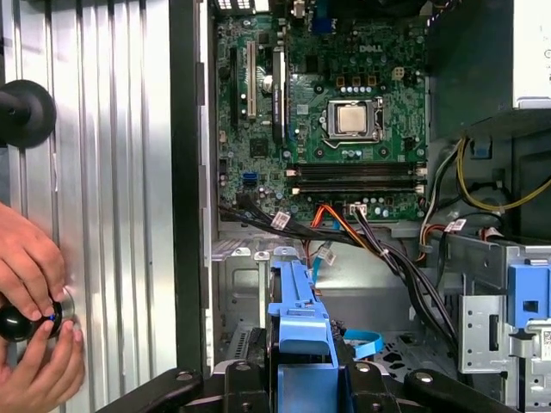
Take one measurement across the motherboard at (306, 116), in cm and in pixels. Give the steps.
Actual size ≈ 24.5 cm
Edges: (217, 116), (426, 118)
Size in the image = √((426 − 217)² + (118 − 116)²) = 209 px
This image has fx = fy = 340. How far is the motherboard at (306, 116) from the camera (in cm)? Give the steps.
Distance = focal length × actual size / size in the image = 340 × 24.5 / 209 = 39.9 cm
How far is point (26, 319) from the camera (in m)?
0.384
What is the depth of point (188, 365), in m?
0.253
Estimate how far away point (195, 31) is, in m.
0.247
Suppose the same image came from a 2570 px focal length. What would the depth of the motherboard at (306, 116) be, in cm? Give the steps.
Distance = focal length × actual size / size in the image = 2570 × 24.5 / 209 = 301.3 cm
